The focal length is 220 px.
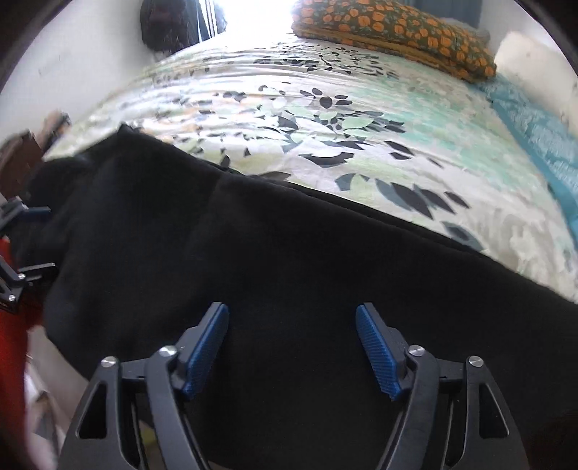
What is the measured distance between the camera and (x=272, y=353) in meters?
0.11

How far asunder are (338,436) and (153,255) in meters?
0.16

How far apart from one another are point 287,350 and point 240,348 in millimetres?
26

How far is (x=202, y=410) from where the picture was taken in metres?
0.09

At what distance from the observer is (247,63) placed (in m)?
0.41

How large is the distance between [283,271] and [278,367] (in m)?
0.06

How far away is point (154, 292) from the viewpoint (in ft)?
0.40

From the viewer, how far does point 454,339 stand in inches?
4.24

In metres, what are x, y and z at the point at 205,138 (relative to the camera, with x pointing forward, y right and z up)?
(0.212, -0.096, 0.123)

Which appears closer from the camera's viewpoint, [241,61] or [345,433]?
[345,433]

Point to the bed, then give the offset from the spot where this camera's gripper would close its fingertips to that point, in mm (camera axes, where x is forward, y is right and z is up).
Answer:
(325,119), offset (115, 40, 198)

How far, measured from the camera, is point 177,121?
247 mm

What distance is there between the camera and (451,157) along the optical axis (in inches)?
8.58

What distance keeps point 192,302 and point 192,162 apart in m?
0.12

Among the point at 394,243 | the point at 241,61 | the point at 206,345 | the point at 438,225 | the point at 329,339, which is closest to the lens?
the point at 206,345

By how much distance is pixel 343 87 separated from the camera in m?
0.32

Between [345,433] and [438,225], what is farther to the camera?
[438,225]

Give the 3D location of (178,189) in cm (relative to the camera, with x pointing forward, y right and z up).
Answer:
(16.4, -9.4, 5.0)
